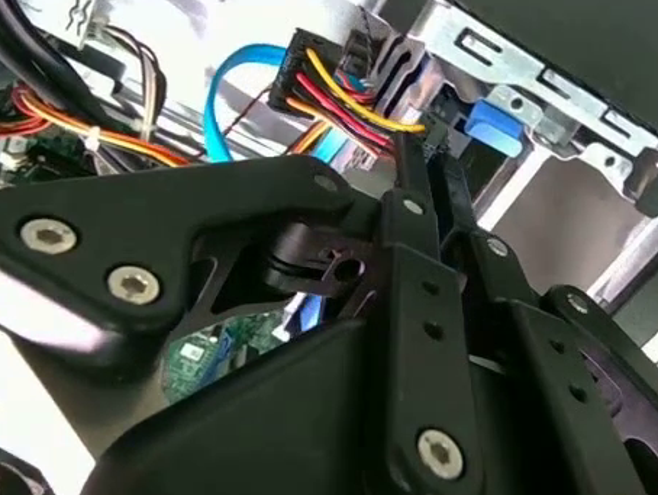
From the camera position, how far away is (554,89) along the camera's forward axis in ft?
0.47

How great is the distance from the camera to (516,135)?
0.16 metres

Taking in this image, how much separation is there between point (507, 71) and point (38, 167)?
262mm

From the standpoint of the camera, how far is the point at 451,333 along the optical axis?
8.5 cm

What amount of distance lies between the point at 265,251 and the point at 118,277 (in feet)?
0.13

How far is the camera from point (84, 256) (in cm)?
7.3

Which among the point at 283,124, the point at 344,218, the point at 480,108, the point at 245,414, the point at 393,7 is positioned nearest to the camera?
the point at 245,414

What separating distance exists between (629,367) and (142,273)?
8.5 cm

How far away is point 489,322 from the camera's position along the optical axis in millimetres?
106

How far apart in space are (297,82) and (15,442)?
0.13 metres

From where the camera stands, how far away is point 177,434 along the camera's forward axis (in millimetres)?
63

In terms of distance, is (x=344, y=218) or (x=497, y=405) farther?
(x=344, y=218)

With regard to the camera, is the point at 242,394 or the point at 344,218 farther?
the point at 344,218

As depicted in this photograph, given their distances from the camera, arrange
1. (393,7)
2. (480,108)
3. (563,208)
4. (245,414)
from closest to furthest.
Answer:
(245,414) → (393,7) → (480,108) → (563,208)

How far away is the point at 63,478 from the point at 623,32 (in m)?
0.14

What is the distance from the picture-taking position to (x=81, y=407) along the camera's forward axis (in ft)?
0.23

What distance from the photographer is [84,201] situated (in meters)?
0.08

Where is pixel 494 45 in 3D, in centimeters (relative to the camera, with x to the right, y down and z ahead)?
(4.1, -5.0, 13.8)

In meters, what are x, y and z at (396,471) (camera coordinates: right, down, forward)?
(0.007, 0.023, 0.061)

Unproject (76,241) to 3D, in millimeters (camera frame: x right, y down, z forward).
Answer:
(-32, -1, 75)

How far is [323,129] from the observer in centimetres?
25.2

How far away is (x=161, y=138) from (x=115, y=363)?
0.921 ft

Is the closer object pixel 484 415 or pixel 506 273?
pixel 484 415
